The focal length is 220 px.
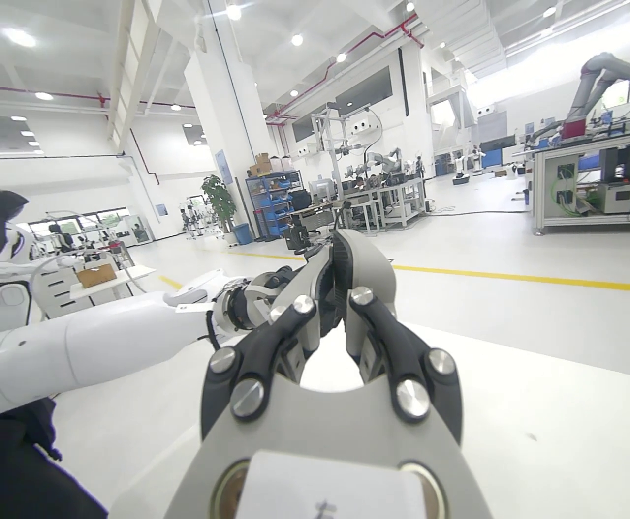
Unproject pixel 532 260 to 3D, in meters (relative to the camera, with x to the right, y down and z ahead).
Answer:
(1.763, 0.154, 1.949)

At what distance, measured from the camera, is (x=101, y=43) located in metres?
3.934

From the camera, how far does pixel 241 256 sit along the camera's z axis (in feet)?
13.748

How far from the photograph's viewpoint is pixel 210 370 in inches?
2.59

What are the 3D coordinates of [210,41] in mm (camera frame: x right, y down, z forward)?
(-2069, -3402, 3693)

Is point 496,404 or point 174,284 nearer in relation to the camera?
point 496,404

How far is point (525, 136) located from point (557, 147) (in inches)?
150.39

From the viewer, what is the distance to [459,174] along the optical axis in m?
5.868

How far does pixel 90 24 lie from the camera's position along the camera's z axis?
3.534m

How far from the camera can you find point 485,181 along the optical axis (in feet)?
18.268

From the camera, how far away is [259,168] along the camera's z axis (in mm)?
4186

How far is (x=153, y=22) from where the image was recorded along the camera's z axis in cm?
332.7

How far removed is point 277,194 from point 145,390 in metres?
3.616

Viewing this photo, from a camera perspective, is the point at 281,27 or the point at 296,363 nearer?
the point at 296,363

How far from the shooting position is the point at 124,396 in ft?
5.014

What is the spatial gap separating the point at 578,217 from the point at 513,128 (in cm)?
433.7

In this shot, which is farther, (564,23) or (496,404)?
(564,23)

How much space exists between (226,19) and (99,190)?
5.506 meters

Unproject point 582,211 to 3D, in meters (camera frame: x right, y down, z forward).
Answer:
(2.522, -0.324, 2.226)

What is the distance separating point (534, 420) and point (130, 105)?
291.48 inches

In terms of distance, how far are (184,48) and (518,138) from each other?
7.442 metres

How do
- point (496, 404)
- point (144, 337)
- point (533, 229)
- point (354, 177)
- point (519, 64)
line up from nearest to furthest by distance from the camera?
point (144, 337) → point (496, 404) → point (533, 229) → point (354, 177) → point (519, 64)

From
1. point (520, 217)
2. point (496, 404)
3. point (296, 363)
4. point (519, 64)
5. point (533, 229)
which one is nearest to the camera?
point (296, 363)
